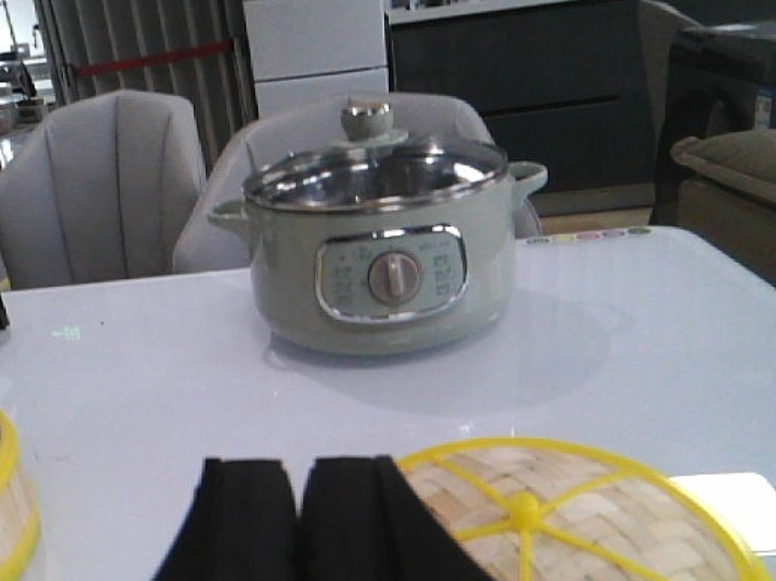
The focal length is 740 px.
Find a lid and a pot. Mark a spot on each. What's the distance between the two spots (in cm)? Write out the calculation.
Lid: pixel (320, 186), depth ≈ 66.3 cm
Pot: pixel (383, 248), depth ≈ 57.1 cm
Offset across the image ≈ 7.8 cm
Depth offset = 66.3 - 57.1 = 9.2 cm
Total distance = √(offset across the image² + depth offset²) = √(7.8² + 9.2²) = 12.1 cm
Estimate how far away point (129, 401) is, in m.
0.63
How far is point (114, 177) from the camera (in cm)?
157.3
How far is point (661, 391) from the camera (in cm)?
54.4
